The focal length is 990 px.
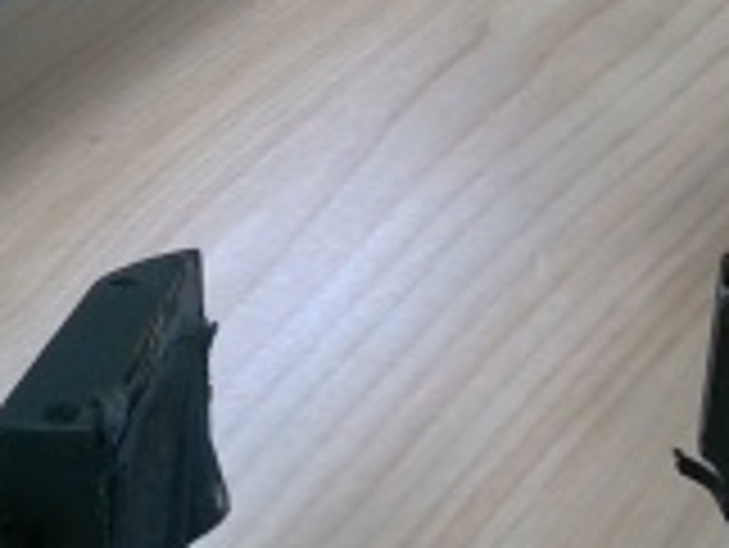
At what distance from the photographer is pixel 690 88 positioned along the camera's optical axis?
0.245 m

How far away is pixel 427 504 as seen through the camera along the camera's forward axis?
0.180m

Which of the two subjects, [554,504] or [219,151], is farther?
[219,151]

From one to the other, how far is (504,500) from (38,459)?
125mm

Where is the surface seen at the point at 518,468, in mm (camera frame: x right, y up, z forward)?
(29, -37, 187)

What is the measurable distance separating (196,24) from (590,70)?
0.095 m

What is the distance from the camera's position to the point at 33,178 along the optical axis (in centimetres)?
19.7

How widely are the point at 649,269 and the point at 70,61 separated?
133mm

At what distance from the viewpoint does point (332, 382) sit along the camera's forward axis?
0.617 ft

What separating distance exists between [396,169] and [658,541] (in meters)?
0.093

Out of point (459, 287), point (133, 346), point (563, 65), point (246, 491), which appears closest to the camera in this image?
point (133, 346)

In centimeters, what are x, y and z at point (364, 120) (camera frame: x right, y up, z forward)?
(0.0, 3.4, 22.0)

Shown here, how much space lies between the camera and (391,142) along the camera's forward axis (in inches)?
8.61

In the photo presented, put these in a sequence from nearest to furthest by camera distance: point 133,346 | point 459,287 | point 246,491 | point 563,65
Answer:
point 133,346 → point 246,491 → point 459,287 → point 563,65

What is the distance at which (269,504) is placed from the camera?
0.174m

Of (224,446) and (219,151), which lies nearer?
(224,446)

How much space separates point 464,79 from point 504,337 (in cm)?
6.6

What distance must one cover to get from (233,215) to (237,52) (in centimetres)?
4.3

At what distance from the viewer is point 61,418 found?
2.94 inches

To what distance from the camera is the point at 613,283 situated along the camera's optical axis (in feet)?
0.696

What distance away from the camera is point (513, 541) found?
7.08 inches

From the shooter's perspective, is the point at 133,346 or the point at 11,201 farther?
the point at 11,201

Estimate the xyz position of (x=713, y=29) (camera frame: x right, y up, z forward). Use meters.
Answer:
(0.090, 0.063, 0.256)
